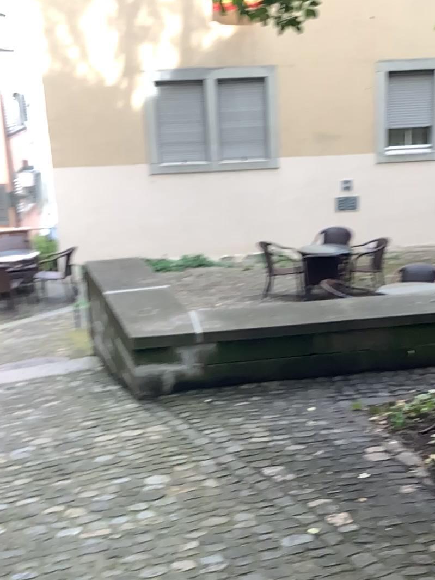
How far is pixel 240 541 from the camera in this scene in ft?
10.8

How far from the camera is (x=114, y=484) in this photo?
3.94 metres

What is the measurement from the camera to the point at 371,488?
12.1 feet

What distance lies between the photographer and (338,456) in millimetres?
4095

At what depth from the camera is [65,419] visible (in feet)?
16.4
